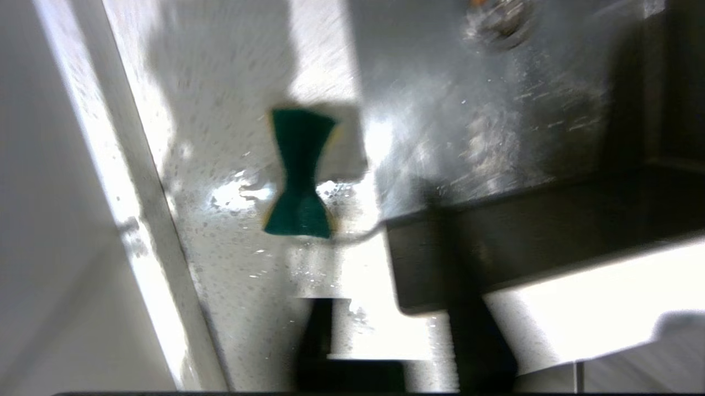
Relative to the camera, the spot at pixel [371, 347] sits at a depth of 31.1 centimetres.
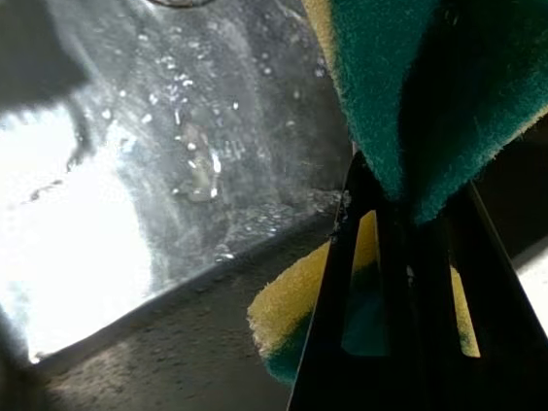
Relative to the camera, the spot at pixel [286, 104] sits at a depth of 54.8 centimetres.
